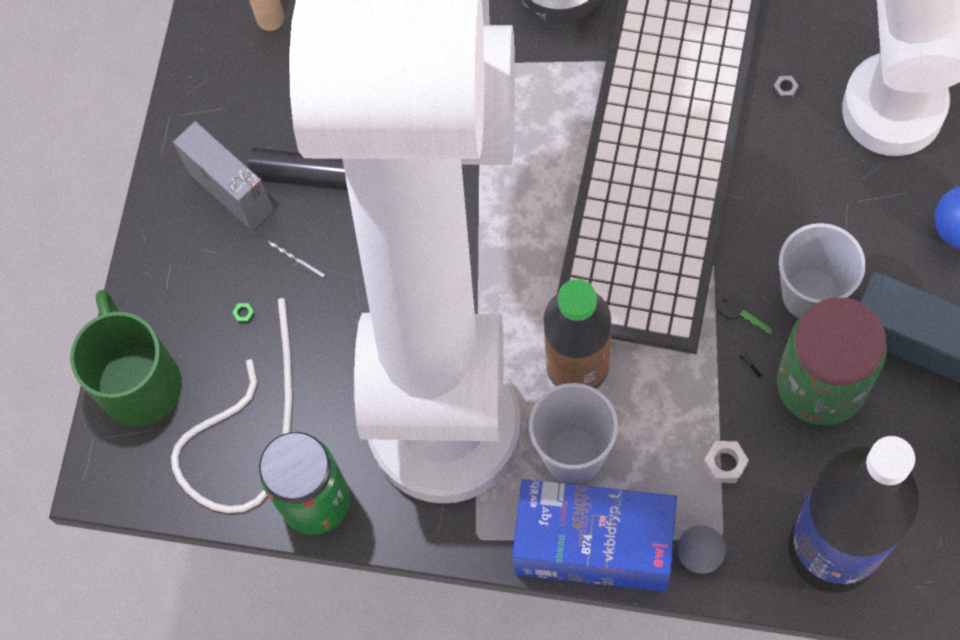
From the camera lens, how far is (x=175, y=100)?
65.97 inches

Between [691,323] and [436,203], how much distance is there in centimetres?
45.9

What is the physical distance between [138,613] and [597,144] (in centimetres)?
117.5

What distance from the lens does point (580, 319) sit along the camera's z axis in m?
1.408

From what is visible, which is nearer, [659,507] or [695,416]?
[659,507]

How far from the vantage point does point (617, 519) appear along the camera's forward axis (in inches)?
57.00

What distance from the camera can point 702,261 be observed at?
1576mm

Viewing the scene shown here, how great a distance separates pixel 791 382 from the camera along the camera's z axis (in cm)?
148.6

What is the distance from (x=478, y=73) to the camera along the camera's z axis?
1.088 m

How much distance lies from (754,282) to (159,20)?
1464 millimetres

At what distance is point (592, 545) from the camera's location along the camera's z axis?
1442 millimetres

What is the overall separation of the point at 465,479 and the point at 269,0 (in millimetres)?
484

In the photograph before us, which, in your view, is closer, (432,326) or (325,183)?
(432,326)

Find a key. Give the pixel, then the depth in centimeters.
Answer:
(737,310), 157.5 centimeters

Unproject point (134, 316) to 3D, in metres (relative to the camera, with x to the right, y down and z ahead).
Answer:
(-0.291, -0.003, 1.510)

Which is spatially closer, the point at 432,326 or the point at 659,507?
the point at 432,326

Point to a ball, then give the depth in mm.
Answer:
(701, 549), 1471 mm

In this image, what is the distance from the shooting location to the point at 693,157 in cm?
161.2

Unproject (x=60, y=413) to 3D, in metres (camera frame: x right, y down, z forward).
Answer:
(-0.603, 0.134, 2.575)
